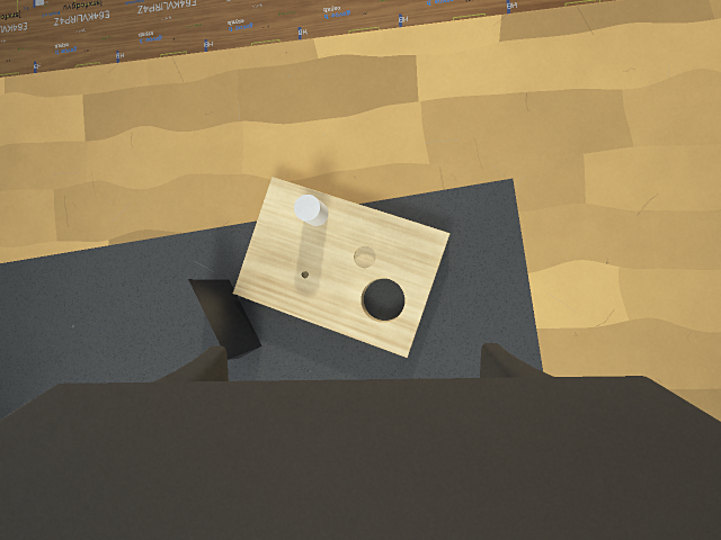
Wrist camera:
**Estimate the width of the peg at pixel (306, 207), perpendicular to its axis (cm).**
2 cm

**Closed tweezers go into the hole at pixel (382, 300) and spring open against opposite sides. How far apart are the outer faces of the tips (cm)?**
4 cm

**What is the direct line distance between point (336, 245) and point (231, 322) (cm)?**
11 cm

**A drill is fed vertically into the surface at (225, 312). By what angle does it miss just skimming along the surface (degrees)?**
0°

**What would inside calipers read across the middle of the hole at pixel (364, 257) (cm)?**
2 cm

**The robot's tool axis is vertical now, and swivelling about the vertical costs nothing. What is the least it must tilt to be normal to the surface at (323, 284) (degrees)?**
0°

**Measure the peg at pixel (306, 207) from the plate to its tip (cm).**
3 cm

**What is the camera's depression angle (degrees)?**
81°

